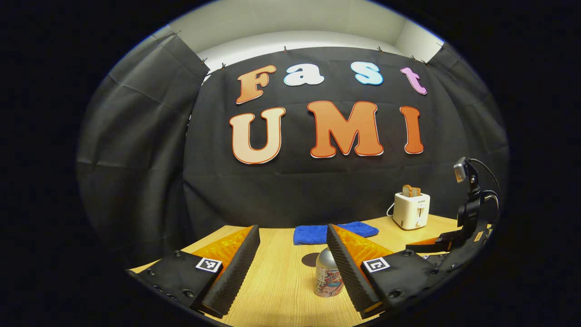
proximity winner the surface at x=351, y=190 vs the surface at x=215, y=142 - The surface at x=351, y=190
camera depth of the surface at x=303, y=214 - 0.644 m
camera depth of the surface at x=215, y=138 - 0.728 m
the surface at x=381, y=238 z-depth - 0.413 m
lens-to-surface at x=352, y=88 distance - 0.634 m
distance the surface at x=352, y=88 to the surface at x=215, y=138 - 0.818 m
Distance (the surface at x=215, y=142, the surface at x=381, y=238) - 0.947 m
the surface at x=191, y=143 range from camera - 0.726 m
